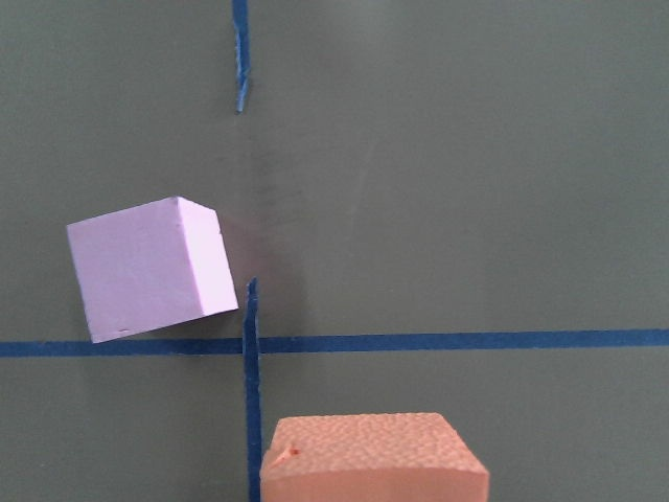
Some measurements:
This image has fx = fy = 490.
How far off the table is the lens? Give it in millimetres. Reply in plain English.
It's 295mm up.

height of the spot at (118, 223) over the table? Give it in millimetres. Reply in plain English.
It's 59mm up.

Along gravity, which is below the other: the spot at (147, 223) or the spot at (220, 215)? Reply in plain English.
The spot at (220, 215) is lower.

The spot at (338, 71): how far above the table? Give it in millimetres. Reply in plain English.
It's 0mm up.

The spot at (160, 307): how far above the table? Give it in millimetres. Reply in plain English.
It's 59mm up.

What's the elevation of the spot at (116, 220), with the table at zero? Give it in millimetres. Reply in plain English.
It's 59mm up.

